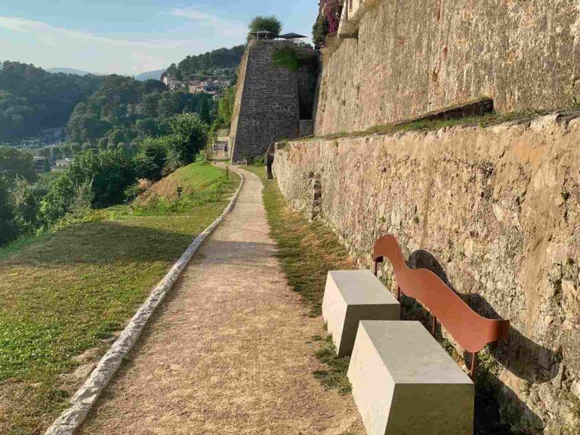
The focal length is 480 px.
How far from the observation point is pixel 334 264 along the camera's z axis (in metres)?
7.43

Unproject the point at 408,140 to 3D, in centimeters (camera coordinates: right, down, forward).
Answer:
(126, -83, 531)

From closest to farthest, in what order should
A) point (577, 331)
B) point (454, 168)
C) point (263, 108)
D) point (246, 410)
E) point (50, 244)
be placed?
point (577, 331)
point (246, 410)
point (454, 168)
point (50, 244)
point (263, 108)

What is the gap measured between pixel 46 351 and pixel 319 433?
2700mm

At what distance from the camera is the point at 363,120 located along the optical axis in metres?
15.8

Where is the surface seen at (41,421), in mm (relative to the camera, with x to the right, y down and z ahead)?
(-1701, 1397, 3202)

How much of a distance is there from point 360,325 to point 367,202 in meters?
3.35

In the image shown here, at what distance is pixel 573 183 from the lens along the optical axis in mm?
2637

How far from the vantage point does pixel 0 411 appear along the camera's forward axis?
331cm

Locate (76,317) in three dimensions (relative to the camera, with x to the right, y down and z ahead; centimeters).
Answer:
(-238, 112, 525)

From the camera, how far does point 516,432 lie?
2.85 m

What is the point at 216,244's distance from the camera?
966cm

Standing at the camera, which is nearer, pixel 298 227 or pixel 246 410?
pixel 246 410

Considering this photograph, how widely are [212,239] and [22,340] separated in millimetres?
5803

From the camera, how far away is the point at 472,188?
147 inches

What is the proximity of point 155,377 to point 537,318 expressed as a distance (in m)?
2.85

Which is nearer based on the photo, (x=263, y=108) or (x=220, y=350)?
(x=220, y=350)

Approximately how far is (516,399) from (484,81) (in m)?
4.98

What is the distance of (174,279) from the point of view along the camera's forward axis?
679cm

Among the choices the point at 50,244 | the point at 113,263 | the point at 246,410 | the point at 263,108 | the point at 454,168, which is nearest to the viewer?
the point at 246,410

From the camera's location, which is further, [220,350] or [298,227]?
[298,227]

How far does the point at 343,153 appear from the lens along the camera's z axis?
860 centimetres

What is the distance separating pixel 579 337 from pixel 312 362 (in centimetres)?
228
